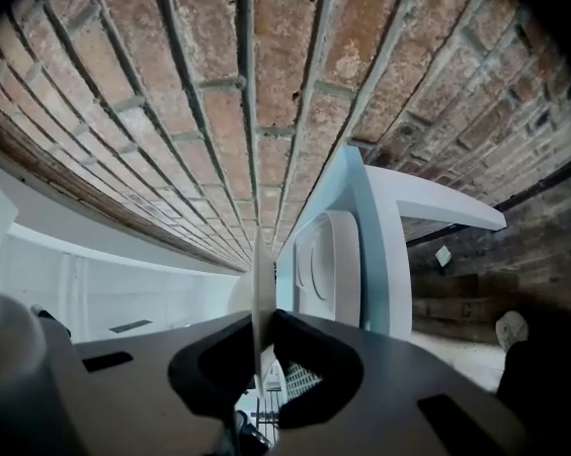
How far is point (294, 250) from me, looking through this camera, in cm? That's 35.8 centimetres.
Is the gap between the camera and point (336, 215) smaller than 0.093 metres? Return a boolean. false
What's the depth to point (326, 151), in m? Roughly 0.213 metres from the viewpoint.
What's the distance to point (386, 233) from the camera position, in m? The camera is 0.162 metres from point (386, 233).
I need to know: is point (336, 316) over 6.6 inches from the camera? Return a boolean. false
